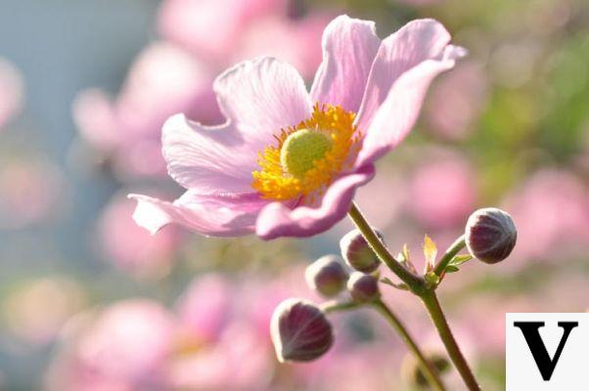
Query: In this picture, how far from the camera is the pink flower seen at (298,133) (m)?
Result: The camera is 0.321 metres from the pink flower seen at (298,133).
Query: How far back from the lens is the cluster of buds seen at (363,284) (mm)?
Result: 297 millimetres, roughly.
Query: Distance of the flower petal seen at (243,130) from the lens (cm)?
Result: Looks like 32.6 centimetres.
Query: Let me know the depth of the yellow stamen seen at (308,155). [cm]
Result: Depth: 31.8 centimetres.
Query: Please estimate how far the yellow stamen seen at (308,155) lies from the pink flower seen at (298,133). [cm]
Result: About 0.6 centimetres, straight-line.
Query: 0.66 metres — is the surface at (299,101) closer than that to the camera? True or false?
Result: True.
